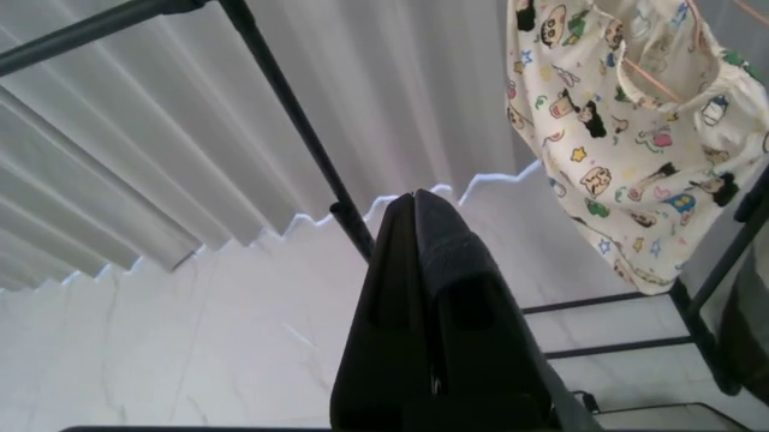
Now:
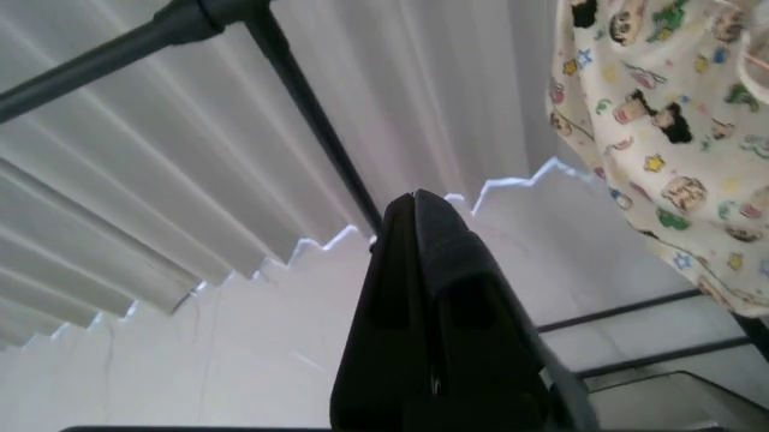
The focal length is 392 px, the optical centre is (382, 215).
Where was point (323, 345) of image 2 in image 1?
[305, 311]
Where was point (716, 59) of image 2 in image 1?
[609, 63]
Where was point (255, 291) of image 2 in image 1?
[251, 259]
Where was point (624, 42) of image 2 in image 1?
[551, 45]
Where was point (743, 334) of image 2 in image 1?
[687, 333]
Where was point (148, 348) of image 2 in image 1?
[148, 301]
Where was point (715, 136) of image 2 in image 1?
[615, 130]
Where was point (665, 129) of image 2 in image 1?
[586, 124]
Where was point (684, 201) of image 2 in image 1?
[594, 186]
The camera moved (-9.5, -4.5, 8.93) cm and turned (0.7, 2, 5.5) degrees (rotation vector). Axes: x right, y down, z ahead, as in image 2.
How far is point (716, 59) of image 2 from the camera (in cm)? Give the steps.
In image 1: (609, 63)
Lens distortion: small
With the camera's turn undone = (609, 63) rotated by (-0.7, -2, -5.5) degrees = (575, 51)
Shift in x = 575 − 716 = -141 px
Pixels from centre = 575 − 382 = 193 px
Depth = (focal length × move right − pixels from centre × move ahead) ÷ shift = (392 × (-9.5) − 193 × 8.93) ÷ (-141) = (-3724 − 1723.49) ÷ (-141) = -5447.49 ÷ (-141) = 38.6 cm
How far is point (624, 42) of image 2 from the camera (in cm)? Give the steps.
In image 1: (551, 45)
Lens distortion: small
With the camera's turn undone = (551, 45) rotated by (-0.7, -2, -5.5) degrees = (518, 38)
Shift in x = 518 − 624 = -106 px
Pixels from centre = 518 − 382 = 136 px
Depth = (focal length × move right − pixels from centre × move ahead) ÷ shift = (392 × (-9.5) − 136 × 8.93) ÷ (-106) = (-3724 − 1214.48) ÷ (-106) = -4938.48 ÷ (-106) = 46.6 cm
